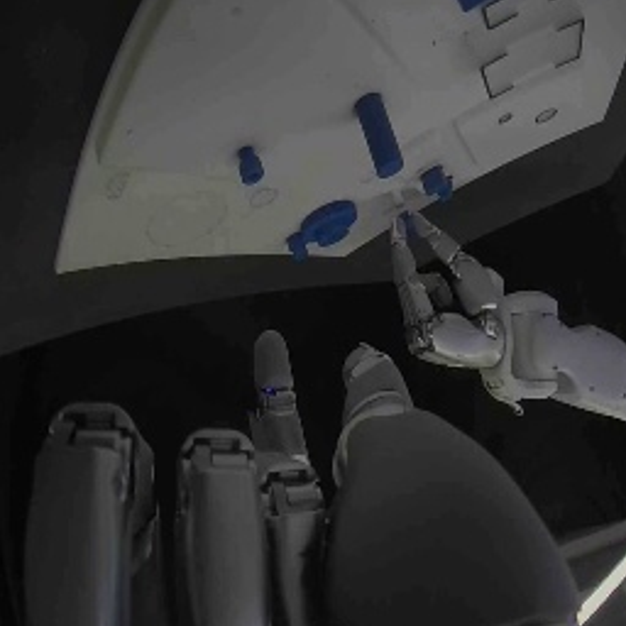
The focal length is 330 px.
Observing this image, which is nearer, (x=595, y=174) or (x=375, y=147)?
(x=375, y=147)

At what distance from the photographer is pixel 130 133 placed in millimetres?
133

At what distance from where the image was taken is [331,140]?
0.212 m

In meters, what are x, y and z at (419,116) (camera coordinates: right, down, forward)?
(0.075, -0.121, 0.229)

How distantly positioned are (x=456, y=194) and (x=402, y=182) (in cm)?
14.9

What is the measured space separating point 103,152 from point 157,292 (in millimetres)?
222

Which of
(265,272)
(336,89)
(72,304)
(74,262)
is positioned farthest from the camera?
(265,272)

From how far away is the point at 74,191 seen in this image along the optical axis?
162 mm

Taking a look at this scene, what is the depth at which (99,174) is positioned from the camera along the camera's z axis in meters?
0.163

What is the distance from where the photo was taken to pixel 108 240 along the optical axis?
0.216 meters

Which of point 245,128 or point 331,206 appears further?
point 331,206

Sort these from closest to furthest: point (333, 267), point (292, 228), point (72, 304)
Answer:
point (72, 304), point (292, 228), point (333, 267)

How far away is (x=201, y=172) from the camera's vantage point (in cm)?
18.6

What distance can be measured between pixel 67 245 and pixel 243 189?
0.128 metres

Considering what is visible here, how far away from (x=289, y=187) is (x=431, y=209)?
0.882 ft

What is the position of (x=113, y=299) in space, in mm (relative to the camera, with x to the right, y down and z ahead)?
(-197, -20, 301)

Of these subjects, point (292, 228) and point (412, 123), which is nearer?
point (412, 123)

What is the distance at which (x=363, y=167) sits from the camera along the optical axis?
27.1 cm

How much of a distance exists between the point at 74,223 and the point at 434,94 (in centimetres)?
24.2

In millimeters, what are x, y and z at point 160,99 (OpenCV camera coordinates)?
(-64, -75, 126)

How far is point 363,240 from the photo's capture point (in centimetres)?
46.7

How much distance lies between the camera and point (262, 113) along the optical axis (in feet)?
0.539

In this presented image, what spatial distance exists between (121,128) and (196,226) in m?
0.134
